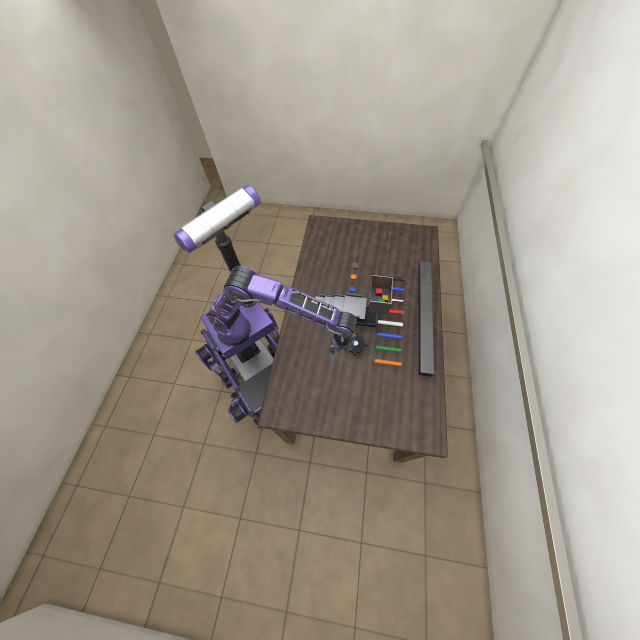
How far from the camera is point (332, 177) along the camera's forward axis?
270.9 centimetres

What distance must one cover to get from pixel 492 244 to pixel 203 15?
2391 mm

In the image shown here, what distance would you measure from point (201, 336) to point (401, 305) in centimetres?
161.2

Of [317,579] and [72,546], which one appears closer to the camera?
[317,579]

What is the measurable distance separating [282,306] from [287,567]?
1.597 metres

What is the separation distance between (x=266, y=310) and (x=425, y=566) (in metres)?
1.710

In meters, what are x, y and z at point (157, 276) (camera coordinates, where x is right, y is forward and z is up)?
(-1.403, 2.552, 0.376)

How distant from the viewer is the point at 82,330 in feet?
6.232

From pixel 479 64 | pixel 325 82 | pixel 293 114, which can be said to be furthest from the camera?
pixel 293 114

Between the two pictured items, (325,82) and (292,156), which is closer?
(325,82)

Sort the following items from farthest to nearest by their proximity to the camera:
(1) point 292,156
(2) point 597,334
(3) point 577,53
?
(1) point 292,156 > (3) point 577,53 > (2) point 597,334

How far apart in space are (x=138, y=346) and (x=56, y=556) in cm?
131.7

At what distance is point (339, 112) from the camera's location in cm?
222.6

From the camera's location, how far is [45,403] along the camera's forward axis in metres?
1.720

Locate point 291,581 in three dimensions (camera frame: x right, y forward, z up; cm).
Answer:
(-15.6, 161.6, -143.0)

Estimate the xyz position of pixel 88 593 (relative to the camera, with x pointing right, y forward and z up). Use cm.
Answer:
(-126.8, 161.8, -149.8)

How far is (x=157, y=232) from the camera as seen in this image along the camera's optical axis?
248.3 cm

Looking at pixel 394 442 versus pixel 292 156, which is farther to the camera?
pixel 292 156

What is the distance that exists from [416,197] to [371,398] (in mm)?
2179

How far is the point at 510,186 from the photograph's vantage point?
189.6cm

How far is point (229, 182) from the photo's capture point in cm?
293.7

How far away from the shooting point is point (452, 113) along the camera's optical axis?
6.938 feet

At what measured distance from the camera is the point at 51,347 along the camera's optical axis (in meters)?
1.714
